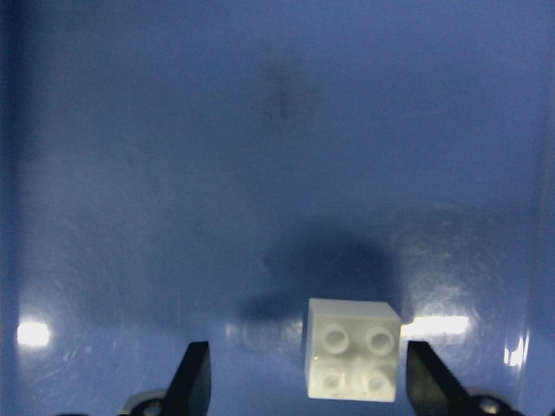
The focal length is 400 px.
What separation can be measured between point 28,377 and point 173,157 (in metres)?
0.113

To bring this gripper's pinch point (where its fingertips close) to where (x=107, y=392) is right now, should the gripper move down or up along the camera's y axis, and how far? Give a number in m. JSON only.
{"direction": "down", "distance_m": 0.021}

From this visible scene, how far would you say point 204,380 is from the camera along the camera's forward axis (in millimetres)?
142

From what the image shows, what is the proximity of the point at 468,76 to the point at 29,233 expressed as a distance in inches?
7.46

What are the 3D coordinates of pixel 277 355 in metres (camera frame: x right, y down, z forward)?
(-0.001, 0.062, 0.171)

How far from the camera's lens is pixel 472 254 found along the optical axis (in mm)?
167

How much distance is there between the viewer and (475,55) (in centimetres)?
16.0

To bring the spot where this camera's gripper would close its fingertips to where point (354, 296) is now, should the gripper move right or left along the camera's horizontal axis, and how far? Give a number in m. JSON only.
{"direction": "right", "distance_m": 0.019}

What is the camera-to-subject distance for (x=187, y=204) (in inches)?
6.49

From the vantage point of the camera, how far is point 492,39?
0.523 ft

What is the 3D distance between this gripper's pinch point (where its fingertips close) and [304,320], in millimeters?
14

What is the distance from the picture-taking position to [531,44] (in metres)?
0.159

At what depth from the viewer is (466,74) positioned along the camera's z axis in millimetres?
161

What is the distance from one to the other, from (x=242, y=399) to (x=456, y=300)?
100 millimetres

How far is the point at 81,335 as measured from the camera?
169 mm

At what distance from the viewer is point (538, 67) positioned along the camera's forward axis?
0.525 feet

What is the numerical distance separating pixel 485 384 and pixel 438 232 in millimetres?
70

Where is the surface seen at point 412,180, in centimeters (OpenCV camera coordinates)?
(5.4, -1.2, 16.4)

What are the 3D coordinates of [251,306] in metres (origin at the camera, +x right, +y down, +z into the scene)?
(-0.012, 0.041, 0.169)

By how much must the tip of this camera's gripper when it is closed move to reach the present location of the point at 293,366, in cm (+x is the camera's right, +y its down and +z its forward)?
(-0.7, 0.9, 1.1)

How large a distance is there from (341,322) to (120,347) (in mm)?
93
